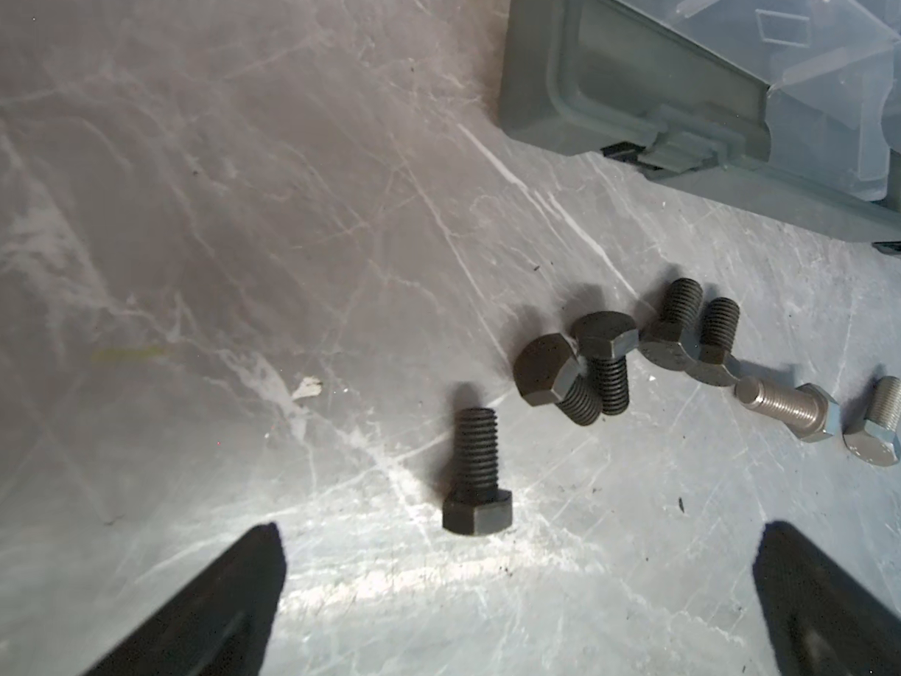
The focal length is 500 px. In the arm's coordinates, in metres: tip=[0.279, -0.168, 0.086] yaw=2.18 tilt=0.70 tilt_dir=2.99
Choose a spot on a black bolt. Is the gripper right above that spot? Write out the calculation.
Black bolt: at (606, 332)
Spot straight below the gripper: (398, 445)
Error right in the picture ≈ 0.070 m
Error up in the picture ≈ 0.032 m
Picture right, in the arm's axes = (cos(yaw), sin(yaw)) = (cos(2.18), sin(2.18)) = (-0.572, 0.820)
Picture up, in the arm's axes = (-sin(yaw), cos(yaw)) = (-0.820, -0.572)
Move = error right × picture right + error up × picture up = 0.070 × (-0.572, 0.820) + 0.032 × (-0.820, -0.572) = (-0.066, 0.039) m
New position = tip + move = (0.279, -0.168) + (-0.066, 0.039) = (0.213, -0.129) m
Length of the move = √((-0.066)² + 0.039²) = 0.077 m
Lined up (within 0.02 m)? 0.077 ≥ 0.02, so no
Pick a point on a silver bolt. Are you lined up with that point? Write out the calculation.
Silver bolt: at (871, 439)
Spot straight below the gripper: (398, 445)
Error right in the picture ≈ 0.258 m
Error up in the picture ≈ -0.032 m
Picture right, in the arm's axes = (cos(yaw), sin(yaw)) = (cos(2.18), sin(2.18)) = (-0.572, 0.820)
Picture up, in the arm's axes = (-sin(yaw), cos(yaw)) = (-0.820, -0.572)
Move = error right × picture right + error up × picture up = 0.258 × (-0.572, 0.820) + (-0.032) × (-0.820, -0.572) = (-0.121, 0.230) m
New position = tip + move = (0.279, -0.168) + (-0.121, 0.230) = (0.158, 0.062) m
Length of the move = √((-0.121)² + 0.230²) = 0.260 m
Lined up (within 0.02 m)? 0.260 ≥ 0.02, so no
